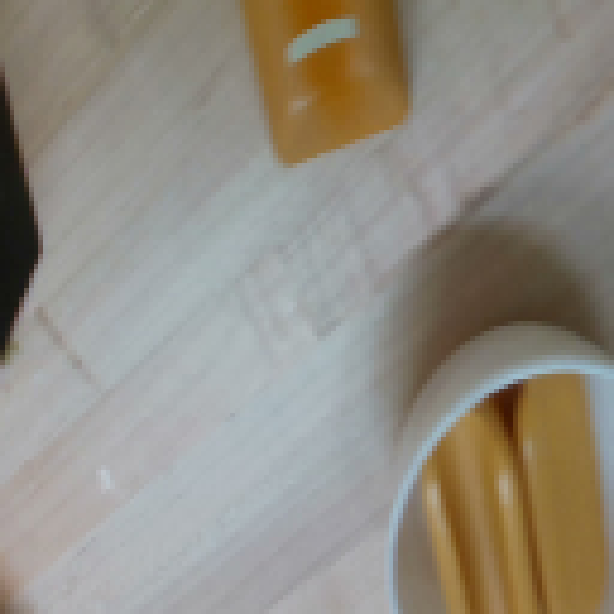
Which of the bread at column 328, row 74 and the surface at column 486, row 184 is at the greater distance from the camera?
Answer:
The surface at column 486, row 184, it's more distant.
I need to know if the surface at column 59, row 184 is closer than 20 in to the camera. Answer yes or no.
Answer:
yes
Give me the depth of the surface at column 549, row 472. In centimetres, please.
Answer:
The camera is 20.7 cm from the surface at column 549, row 472.
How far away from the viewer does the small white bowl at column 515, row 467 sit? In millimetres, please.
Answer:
The camera is 208 mm from the small white bowl at column 515, row 467.
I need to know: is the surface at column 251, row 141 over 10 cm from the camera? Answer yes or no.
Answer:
yes
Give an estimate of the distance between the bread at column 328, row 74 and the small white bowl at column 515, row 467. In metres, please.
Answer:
My estimate is 0.119 m.
